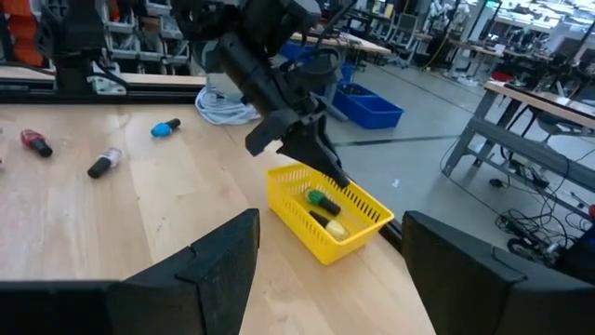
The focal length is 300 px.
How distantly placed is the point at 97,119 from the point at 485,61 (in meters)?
6.666

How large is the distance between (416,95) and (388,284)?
4.984 m

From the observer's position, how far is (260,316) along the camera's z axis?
298 millimetres

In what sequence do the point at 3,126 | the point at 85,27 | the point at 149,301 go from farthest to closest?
the point at 85,27
the point at 3,126
the point at 149,301

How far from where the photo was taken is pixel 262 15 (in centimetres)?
30.4

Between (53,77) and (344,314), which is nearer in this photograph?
(344,314)

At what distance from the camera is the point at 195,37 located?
344mm

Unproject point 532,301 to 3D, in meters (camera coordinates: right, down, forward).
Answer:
(0.041, 0.023, 0.053)

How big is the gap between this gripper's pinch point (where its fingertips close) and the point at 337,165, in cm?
26.2

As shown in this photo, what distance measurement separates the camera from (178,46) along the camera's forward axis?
216.0 centimetres

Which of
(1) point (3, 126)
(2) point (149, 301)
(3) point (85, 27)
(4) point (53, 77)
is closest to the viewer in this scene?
(2) point (149, 301)

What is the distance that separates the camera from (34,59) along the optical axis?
204.3cm

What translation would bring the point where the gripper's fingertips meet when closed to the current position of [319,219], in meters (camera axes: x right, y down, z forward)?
(0.018, 0.051, 0.310)

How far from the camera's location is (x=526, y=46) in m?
4.952

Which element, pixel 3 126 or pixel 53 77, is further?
pixel 53 77

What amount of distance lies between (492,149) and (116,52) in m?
3.136

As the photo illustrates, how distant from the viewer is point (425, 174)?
2.599 m

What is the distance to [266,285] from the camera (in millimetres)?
329

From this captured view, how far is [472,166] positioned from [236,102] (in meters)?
2.977

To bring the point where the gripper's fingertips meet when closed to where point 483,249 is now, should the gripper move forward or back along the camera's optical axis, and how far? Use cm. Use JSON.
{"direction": "back", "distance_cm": 3.7}

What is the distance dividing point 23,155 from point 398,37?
6.062 m

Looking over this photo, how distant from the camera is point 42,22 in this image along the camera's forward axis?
471mm

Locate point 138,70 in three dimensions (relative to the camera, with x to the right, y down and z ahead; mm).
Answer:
(-1122, -696, 2106)

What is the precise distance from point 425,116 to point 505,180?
1.447 meters

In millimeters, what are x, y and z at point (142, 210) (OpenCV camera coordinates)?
(-197, 52, 380)

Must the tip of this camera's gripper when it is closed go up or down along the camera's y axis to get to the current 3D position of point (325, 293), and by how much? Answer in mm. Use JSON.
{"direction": "down", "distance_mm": 121}

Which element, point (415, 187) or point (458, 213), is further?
point (415, 187)
